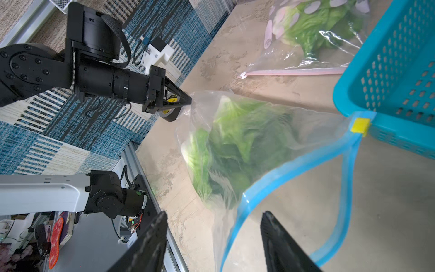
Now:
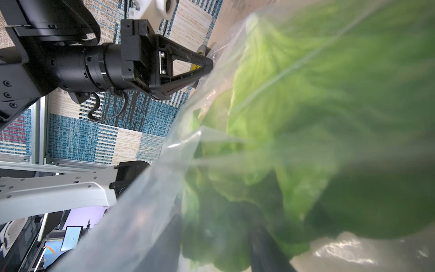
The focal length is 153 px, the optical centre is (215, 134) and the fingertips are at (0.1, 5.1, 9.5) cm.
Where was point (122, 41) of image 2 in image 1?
[150, 77]
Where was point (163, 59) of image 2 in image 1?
[165, 90]
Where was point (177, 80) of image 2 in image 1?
[171, 105]
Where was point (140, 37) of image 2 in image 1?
[161, 78]
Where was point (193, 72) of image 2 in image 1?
[180, 102]
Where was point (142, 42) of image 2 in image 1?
[161, 81]
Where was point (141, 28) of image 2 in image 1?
[162, 74]
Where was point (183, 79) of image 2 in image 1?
[174, 105]
